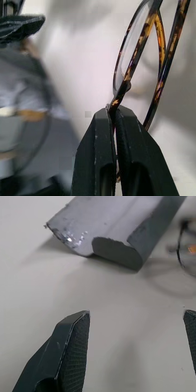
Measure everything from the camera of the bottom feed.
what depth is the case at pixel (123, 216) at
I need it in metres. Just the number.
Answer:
0.279
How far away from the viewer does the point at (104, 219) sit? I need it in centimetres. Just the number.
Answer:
27.4
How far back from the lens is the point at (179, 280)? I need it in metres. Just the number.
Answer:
0.192
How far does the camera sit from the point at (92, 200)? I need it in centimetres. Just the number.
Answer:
27.0
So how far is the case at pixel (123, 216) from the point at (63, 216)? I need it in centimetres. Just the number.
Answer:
8.3
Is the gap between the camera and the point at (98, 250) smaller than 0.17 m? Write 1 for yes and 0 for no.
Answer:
0
